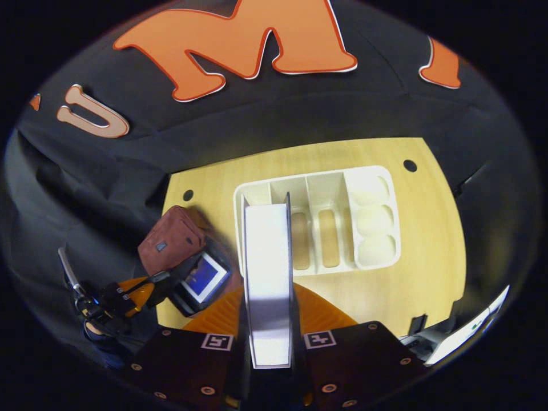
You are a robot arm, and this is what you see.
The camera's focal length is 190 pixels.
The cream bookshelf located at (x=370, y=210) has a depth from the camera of 33.4 cm.
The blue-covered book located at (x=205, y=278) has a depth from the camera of 49.3 cm.
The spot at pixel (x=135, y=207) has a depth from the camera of 64.5 cm.
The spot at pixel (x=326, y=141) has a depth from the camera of 58.6 cm.
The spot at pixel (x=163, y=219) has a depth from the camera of 52.6 cm.
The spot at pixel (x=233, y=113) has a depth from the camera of 37.3 cm.
